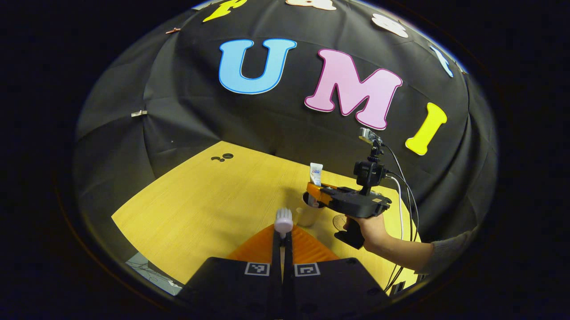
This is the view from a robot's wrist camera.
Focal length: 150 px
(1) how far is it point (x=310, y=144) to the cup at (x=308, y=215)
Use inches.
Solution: About 15.3 inches apart.
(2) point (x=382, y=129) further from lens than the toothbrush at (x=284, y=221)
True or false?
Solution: True.
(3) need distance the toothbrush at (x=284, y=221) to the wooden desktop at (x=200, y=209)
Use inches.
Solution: Approximately 14.2 inches.
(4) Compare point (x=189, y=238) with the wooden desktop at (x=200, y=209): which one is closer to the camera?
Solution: Point (x=189, y=238) is nearer the lens.
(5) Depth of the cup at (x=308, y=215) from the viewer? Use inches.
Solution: That's 14.1 inches.
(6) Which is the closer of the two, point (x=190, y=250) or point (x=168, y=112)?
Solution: Point (x=190, y=250) is closer to the camera.
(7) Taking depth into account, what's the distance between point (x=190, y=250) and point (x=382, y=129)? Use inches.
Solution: They're about 32.3 inches apart.
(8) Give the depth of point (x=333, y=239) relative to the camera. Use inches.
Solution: Somewhere near 14.1 inches.
